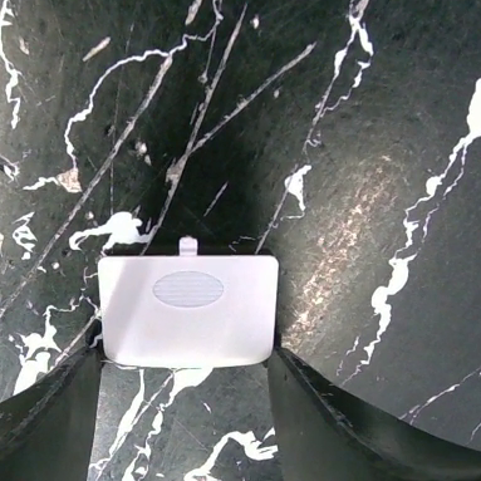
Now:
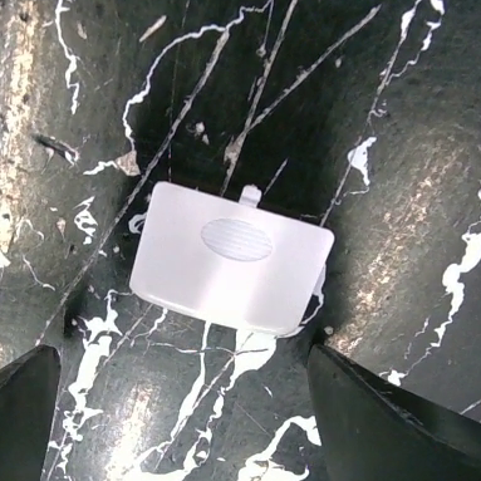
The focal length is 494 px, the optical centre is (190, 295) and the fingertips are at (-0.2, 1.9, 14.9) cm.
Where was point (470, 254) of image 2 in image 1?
[396, 277]
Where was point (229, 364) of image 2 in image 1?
[168, 381]
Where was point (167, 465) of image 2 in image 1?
out of view
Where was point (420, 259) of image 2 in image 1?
[351, 281]
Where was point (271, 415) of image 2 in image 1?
[210, 430]
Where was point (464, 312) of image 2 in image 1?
[390, 331]
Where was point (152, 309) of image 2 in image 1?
[92, 326]
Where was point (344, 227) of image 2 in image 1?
[281, 250]
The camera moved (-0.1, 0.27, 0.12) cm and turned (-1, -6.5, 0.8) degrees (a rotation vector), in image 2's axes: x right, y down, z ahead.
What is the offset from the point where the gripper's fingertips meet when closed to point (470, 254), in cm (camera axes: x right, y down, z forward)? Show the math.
Same point in image 1: (396, 277)
Lens distortion: small
Corrected for the turn = (396, 277) rotated by (1, 6.5, -0.8) degrees = (465, 264)
Shift in y = 264 - 254 = 10 px
Pixels from centre = 264 - 295 = -31 px
Depth = (focal length * move down - pixels from centre * move ahead) / shift = (494 * 0.27 - (-31) * 0.12) / 10 = (133.38 - (-3.72)) / 10 = 137.1 / 10 = 13.7 cm
Right of the camera = (x - centre x) * depth / focal length = (470 - 190) * 13.7 / 494 = 7.8 cm
Down from the camera = (y - centre y) * depth / focal length = (254 - 295) * 13.7 / 494 = -1.1 cm
From the fingertips = (right, down, depth) - fingertips = (7.8, -1.1, 13.7) - (-0.2, 1.9, 14.9) = (8.0, -3.0, -1.2) cm
Is that point where the fingertips would close? no
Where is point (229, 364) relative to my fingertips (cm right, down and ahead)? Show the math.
Same point in image 1: (168, 381)
Lens distortion: small
Corrected for the turn = (168, 381) rotated by (1, 6.5, -0.8) degrees = (225, 372)
Shift in y = 372 - 364 = 8 px, too small to triangulate
Estimated depth ≈ 15.6 cm
Right of the camera = (x - centre x) * depth / focal length = (229 - 190) * 15.6 / 494 = 1.2 cm
Down from the camera = (y - centre y) * depth / focal length = (364 - 295) * 15.6 / 494 = 2.2 cm
From the fingertips = (right, down, depth) - fingertips = (1.2, 2.2, 15.6) - (-0.2, 1.9, 14.9) = (1.4, 0.3, 0.7) cm
Is that point where the fingertips would close? yes
